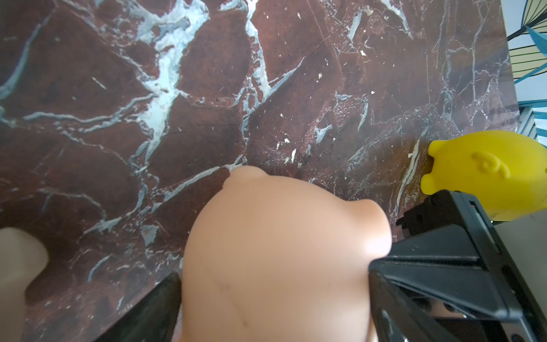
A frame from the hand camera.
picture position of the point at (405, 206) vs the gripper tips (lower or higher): Higher.
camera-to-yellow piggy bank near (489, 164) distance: 20 centimetres.
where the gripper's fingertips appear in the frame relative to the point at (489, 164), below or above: Below.
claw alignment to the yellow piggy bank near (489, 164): Right 22 centimetres, up 0 centimetres.
